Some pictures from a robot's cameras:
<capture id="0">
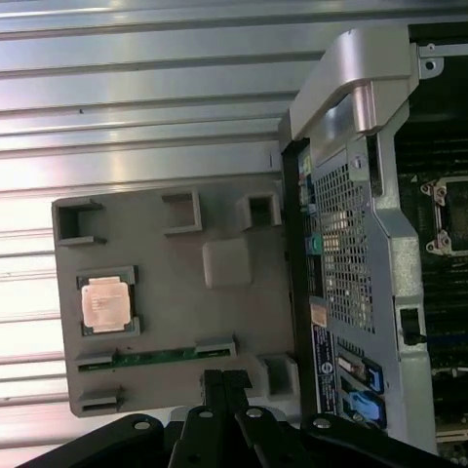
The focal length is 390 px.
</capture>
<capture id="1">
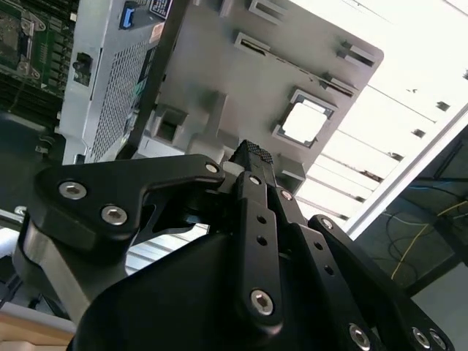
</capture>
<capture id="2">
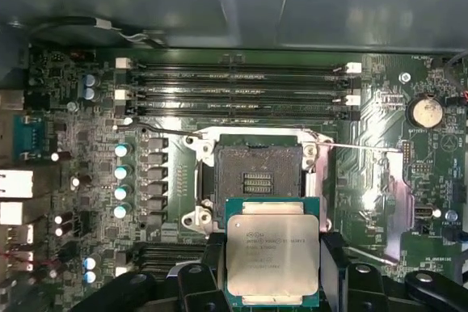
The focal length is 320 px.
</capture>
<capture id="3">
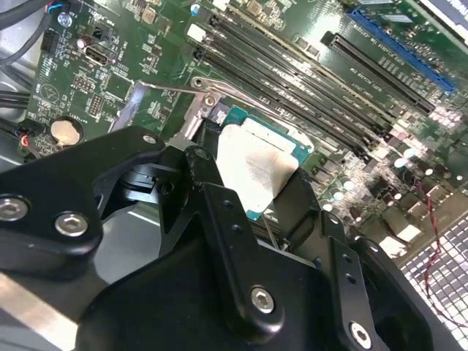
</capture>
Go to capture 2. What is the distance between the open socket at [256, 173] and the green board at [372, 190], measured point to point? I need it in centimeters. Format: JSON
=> {"value_cm": 8.1}
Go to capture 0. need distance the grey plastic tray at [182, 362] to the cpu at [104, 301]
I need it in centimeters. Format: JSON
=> {"value_cm": 9.3}
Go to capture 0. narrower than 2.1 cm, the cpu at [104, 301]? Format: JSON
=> {"value": false}
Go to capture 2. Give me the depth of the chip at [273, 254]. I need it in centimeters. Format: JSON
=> {"value_cm": 14.8}
